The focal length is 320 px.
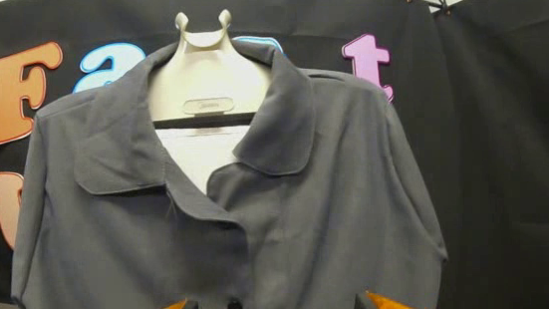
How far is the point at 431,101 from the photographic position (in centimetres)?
104.0

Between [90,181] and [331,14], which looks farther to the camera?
[331,14]

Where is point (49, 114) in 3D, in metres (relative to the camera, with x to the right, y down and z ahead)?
(-0.240, -0.051, 0.278)

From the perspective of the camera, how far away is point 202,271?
0.847 ft

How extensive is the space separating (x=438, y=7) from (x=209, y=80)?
47.10 inches

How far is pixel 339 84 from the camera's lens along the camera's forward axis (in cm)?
34.4

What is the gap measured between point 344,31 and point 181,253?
3.111ft

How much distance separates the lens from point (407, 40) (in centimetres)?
102.5

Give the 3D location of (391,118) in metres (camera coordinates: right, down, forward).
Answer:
(0.128, -0.046, 0.336)

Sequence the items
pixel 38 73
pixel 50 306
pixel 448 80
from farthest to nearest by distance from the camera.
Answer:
pixel 448 80 → pixel 38 73 → pixel 50 306

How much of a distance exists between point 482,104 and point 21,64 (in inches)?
59.26

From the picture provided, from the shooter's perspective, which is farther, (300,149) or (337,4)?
(337,4)

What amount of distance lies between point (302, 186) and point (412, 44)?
1009 millimetres

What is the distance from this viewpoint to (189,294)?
9.88 inches

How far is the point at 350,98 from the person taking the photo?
33.7 cm

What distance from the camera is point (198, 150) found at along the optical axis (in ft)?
0.96

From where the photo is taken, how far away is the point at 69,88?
0.76 m

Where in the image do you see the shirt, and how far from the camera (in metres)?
[235,248], 0.267 metres

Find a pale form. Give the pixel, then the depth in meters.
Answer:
[208,78], 0.313 meters
